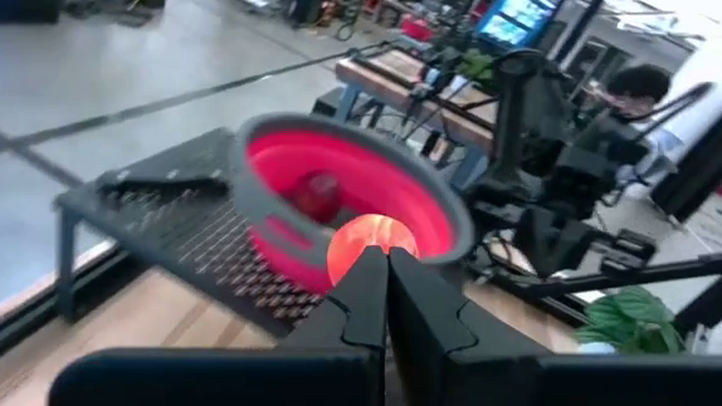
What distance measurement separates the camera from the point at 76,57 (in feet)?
8.163

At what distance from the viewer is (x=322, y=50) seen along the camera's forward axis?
475.9 centimetres

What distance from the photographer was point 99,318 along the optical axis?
36.9cm

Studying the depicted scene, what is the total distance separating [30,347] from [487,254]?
2.081ft

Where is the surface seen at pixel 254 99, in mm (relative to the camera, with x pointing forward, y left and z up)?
(3081, 812, 788)

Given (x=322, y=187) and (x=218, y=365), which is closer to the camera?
(x=218, y=365)

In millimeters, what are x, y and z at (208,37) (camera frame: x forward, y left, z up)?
(3850, 1470, 1597)

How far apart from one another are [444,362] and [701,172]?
5282 mm

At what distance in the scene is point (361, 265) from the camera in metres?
0.093

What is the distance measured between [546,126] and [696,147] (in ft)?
15.519

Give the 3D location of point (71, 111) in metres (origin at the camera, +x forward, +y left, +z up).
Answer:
(2.000, 1.470, 0.466)

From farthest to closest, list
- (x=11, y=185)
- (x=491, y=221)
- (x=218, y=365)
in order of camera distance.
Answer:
(x=11, y=185)
(x=491, y=221)
(x=218, y=365)

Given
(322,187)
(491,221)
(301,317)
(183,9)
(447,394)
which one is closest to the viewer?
(447,394)

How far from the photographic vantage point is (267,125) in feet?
1.130

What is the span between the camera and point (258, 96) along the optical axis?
3164 mm

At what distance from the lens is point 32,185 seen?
151.2 centimetres

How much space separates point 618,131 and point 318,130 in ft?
1.105

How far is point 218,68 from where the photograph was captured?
10.760 feet

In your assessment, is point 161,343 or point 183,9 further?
point 183,9

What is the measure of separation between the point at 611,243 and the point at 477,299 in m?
0.251

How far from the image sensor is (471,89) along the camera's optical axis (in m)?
1.870

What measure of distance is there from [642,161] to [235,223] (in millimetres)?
500

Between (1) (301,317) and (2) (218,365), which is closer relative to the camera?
(2) (218,365)
